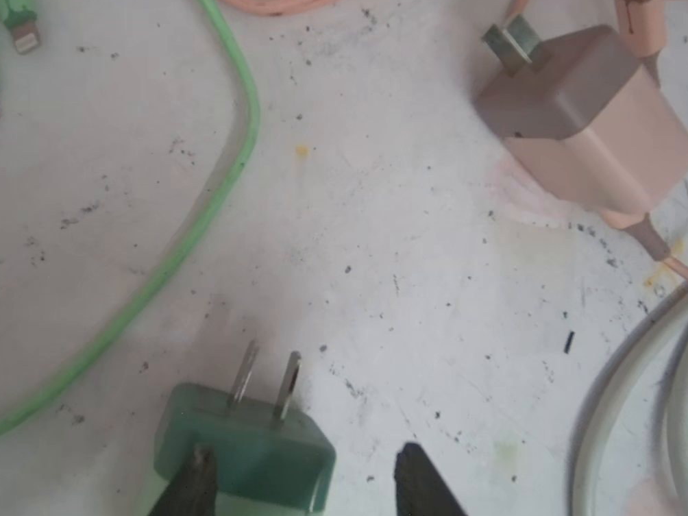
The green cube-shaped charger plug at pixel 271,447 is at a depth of 104 mm.
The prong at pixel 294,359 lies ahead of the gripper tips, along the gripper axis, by 40 mm.
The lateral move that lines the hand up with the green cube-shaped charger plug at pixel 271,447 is 9 mm left.
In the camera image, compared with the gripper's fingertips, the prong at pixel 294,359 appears higher.
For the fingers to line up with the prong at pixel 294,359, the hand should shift 5 mm left.
